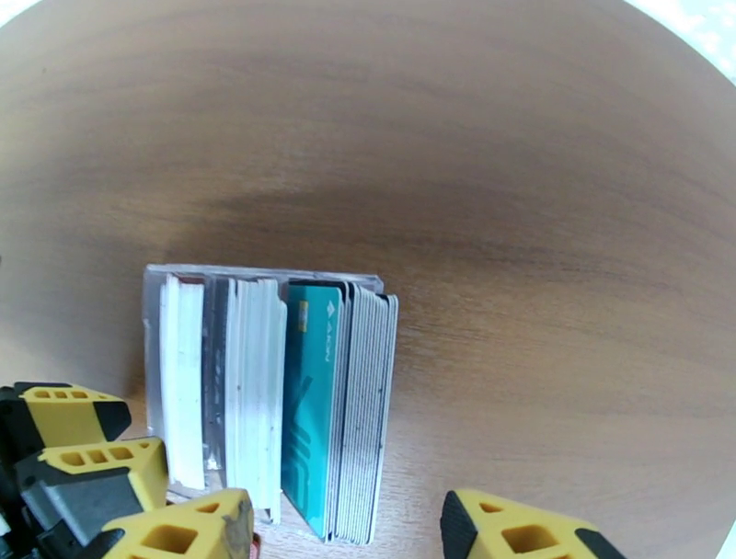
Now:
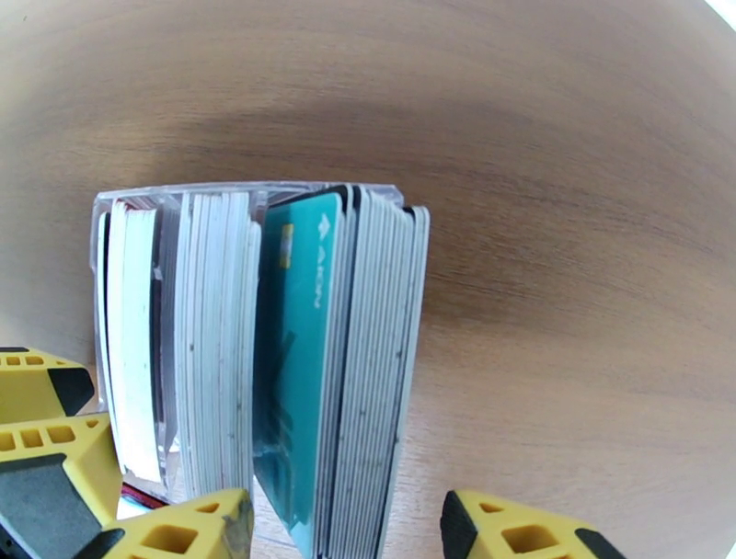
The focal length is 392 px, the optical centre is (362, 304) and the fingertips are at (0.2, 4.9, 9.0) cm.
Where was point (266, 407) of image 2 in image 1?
[289, 429]
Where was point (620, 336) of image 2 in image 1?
[575, 366]
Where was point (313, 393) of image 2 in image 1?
[325, 418]
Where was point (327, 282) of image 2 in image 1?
[334, 346]
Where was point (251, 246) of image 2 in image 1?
[280, 318]
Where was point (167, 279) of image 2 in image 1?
[211, 336]
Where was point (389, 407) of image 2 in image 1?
[375, 424]
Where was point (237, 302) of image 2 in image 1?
[272, 357]
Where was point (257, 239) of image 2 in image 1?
[284, 313]
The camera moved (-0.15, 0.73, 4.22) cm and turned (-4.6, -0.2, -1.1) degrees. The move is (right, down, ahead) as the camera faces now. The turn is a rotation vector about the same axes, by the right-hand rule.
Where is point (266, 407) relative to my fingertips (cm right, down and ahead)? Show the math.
Match in image 1: (289, 429)
Lens distortion: small
Without the rotation = (289, 429) rotated by (4.6, 0.2, 1.1) degrees = (290, 394)
Parallax in x = 290 − 266 = 24 px
Pixels from centre = 290 − 362 = -72 px
Depth = (focal length × move right − pixels from centre × move ahead) / parallax = (392 × (-0.15) − (-72) × 4.22) / 24 = (-58.8 − (-303.84)) / 24 = 245.04 / 24 = 10.2 cm
Right of the camera ≈ -2.6 cm
Down from the camera ≈ 2.8 cm
Offset = (right, down, depth) − fingertips = (-2.6, 2.8, 10.2) − (0.2, 4.9, 9.0) = (-2.8, -2.1, 1.2) cm
If I closed now, would that point be between the fingertips? no
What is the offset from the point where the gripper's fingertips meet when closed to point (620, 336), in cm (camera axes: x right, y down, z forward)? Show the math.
Match in image 1: (575, 366)
Lens distortion: too large to triangulate
Estimated depth ≈ 15.0 cm
Right of the camera ≈ 12.1 cm
Down from the camera ≈ 1.5 cm
Offset = (right, down, depth) − fingertips = (12.1, 1.5, 15.0) − (0.2, 4.9, 9.0) = (11.9, -3.4, 6.0) cm
If I closed now, would that point be between the fingertips? no
